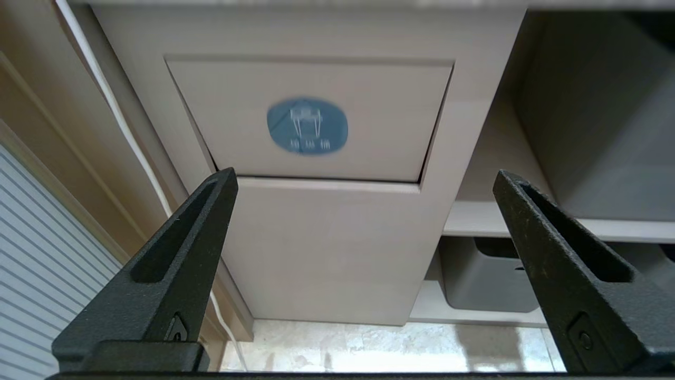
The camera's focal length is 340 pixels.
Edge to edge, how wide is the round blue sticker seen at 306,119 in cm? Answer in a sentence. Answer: My estimate is 10 cm.
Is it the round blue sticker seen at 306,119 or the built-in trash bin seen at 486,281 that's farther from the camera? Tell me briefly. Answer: The built-in trash bin, by depth.
